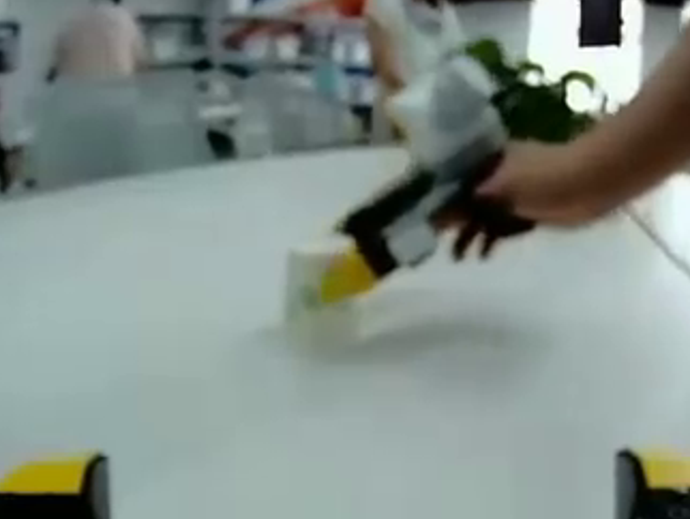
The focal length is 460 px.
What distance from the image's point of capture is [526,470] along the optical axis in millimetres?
241

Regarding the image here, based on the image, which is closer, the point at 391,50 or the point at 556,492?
the point at 556,492

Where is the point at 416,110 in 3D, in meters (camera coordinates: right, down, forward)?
(0.050, -0.104, 0.305)

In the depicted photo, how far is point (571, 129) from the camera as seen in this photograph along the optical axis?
0.72m

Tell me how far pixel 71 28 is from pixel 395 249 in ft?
7.61

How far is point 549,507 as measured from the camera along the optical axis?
8.39 inches

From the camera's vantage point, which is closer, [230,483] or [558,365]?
[230,483]

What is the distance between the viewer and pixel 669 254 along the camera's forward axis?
23.66 inches

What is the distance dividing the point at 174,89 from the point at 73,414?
95.9 centimetres

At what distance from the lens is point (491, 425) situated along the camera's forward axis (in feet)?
0.92

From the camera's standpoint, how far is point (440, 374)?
0.34 metres

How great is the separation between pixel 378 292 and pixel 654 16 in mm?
5508

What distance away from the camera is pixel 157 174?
100.9cm

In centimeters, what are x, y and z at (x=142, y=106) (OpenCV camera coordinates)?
(-48.9, -37.0, 98.2)

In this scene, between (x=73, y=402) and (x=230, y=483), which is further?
(x=73, y=402)

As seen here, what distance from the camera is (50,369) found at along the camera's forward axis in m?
0.31

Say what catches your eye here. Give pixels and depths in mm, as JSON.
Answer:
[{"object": "cup", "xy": [309, 305], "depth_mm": 352}]

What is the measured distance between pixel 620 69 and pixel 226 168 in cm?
504.9
